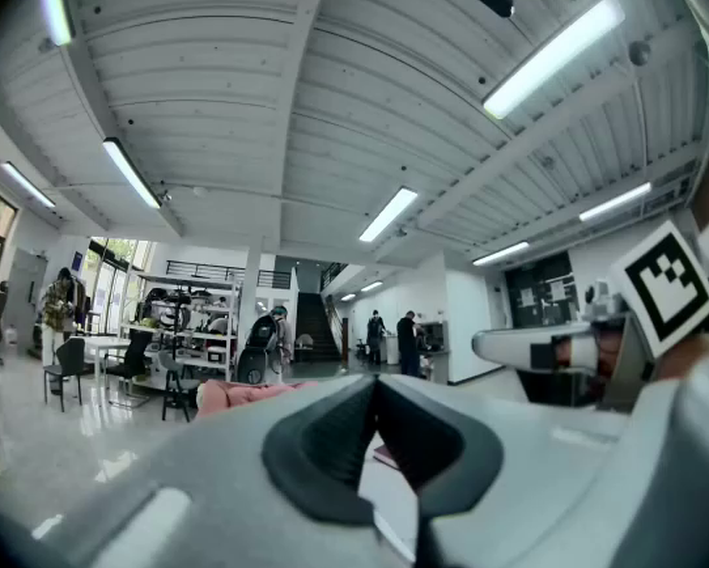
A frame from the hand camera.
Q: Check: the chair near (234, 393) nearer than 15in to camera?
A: no
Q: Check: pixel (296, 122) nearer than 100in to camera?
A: yes
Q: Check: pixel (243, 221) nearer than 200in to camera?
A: yes
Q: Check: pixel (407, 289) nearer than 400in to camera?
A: yes
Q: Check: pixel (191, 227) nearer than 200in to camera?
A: yes
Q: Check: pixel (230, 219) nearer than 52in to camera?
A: no
